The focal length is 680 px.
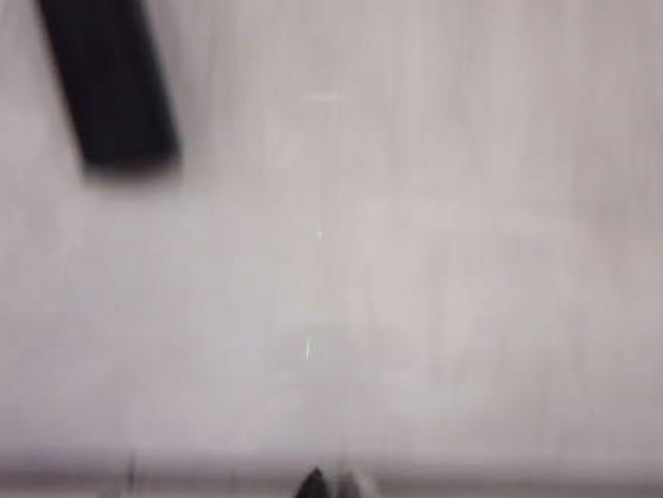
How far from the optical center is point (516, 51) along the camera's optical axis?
1.255 feet

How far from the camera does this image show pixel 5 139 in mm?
412

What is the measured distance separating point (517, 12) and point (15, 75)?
11.44 inches

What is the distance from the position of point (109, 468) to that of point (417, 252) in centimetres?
24.2

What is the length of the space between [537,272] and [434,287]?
6.4cm

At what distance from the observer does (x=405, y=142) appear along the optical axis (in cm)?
39.7

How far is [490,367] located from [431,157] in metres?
0.139

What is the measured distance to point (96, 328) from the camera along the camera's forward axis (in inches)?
17.09

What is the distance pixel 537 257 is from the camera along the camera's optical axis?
0.407m

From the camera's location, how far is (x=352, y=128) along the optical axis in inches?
15.64

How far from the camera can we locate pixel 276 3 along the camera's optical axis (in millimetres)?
386

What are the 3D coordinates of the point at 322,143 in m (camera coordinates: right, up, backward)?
(-0.005, 0.062, -0.400)

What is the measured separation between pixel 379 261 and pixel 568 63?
16.2 cm

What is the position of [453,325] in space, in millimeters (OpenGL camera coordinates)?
(76, -48, -421)

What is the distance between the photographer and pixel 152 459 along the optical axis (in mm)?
452

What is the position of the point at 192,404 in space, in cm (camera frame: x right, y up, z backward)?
(-8.7, -9.8, -44.2)

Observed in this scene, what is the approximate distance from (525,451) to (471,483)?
0.134 feet

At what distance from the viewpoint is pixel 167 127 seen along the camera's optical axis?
1.248 ft
